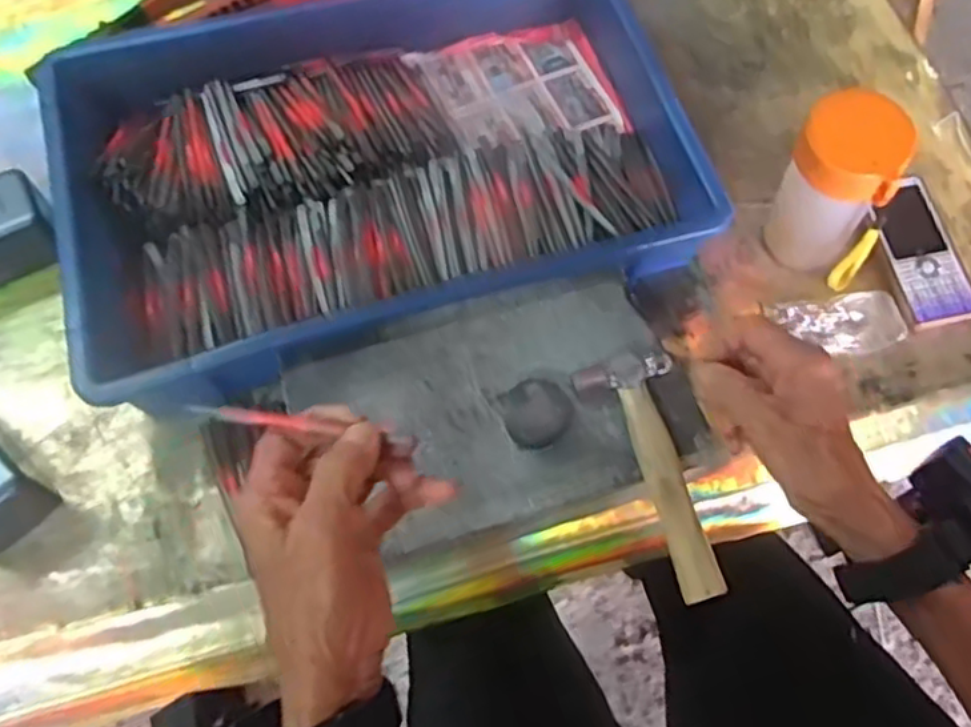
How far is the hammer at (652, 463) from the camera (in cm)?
48.5
